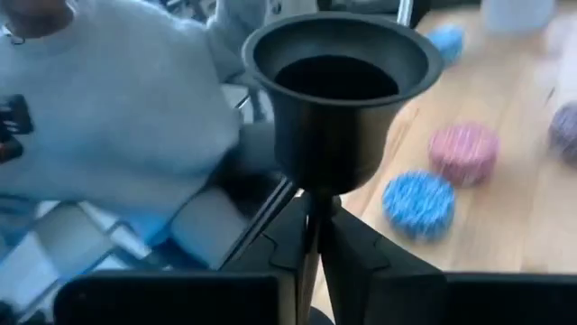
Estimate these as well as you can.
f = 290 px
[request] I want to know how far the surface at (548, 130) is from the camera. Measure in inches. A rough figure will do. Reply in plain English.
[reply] It's roughly 12 in from the lens.
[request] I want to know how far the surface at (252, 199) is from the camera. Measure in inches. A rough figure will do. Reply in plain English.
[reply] It's roughly 31 in from the lens.
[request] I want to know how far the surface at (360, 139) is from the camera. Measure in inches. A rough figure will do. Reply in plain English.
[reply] It's roughly 3 in from the lens.
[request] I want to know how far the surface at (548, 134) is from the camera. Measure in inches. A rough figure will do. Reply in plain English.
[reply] It's roughly 12 in from the lens.
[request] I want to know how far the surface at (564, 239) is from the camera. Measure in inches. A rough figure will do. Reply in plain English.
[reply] It's roughly 9 in from the lens.
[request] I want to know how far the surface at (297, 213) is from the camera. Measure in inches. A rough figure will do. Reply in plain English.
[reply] It's roughly 4 in from the lens.
